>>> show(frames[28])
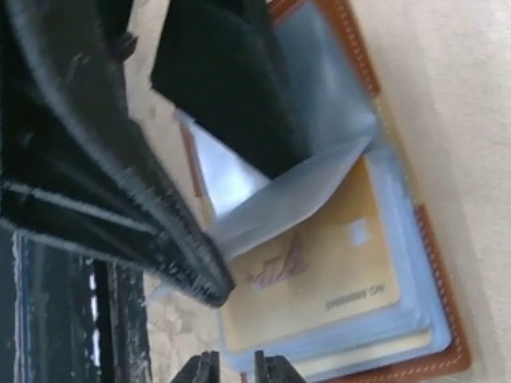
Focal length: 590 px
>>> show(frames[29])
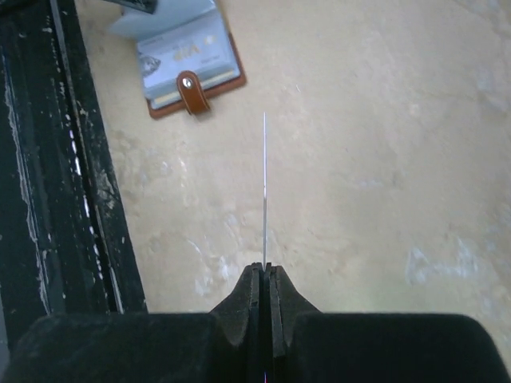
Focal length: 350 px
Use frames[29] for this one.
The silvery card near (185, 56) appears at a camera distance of thirty-four centimetres.
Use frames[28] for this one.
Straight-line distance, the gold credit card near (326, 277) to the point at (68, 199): ten centimetres.
